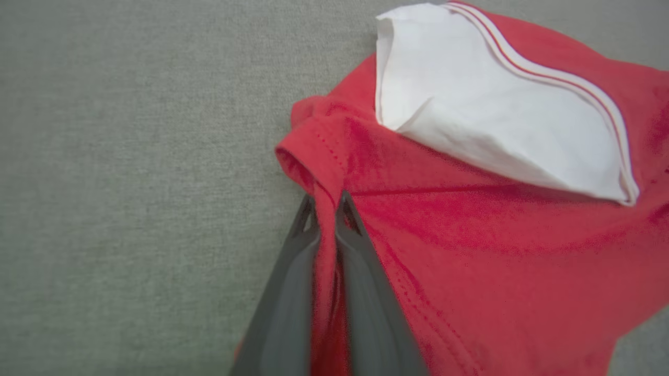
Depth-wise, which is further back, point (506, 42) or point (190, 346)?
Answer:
point (506, 42)
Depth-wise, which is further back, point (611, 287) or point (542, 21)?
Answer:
point (542, 21)
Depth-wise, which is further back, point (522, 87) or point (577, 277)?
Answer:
point (522, 87)
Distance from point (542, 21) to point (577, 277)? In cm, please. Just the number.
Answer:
21.1
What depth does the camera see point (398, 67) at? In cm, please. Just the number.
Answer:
14.0
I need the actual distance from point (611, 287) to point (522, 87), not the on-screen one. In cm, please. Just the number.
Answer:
11.2
